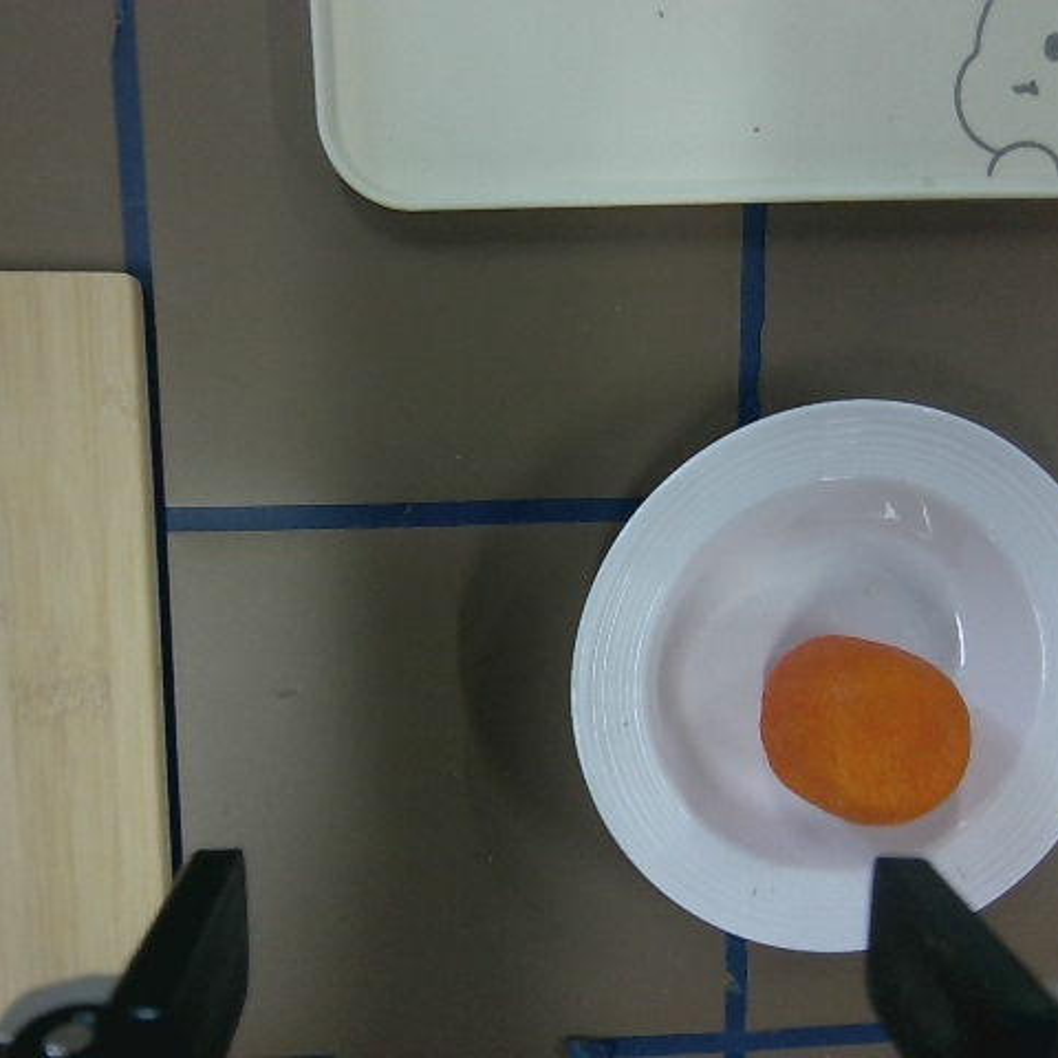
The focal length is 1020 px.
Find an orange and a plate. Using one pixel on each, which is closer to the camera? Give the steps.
Orange: at (865, 726), depth ~ 36.6 cm
Plate: at (876, 519), depth ~ 41.0 cm
Comparison: 36.6 < 41.0
Answer: orange
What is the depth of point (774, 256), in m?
0.411
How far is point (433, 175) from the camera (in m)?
0.393
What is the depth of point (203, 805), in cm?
42.2
